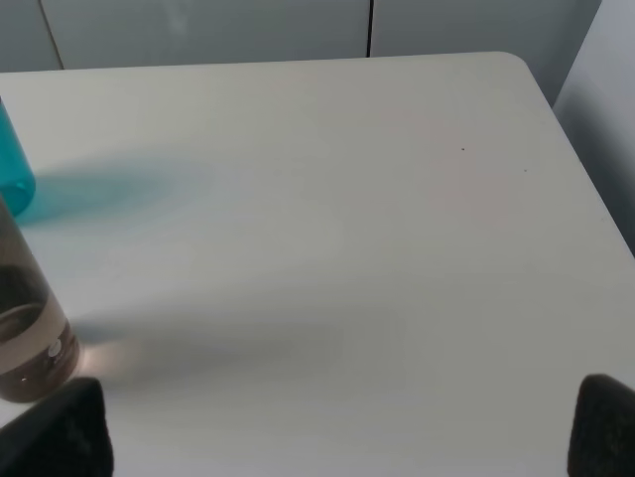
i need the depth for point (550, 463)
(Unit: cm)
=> ~37.5 centimeters
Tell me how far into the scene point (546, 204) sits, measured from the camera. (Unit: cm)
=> ~52.4 centimeters
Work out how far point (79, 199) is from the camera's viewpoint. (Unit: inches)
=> ~20.2 inches
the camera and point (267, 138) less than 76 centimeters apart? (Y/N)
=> Y
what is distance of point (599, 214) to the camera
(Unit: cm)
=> ~52.0 centimeters
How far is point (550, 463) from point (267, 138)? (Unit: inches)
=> ~14.2 inches
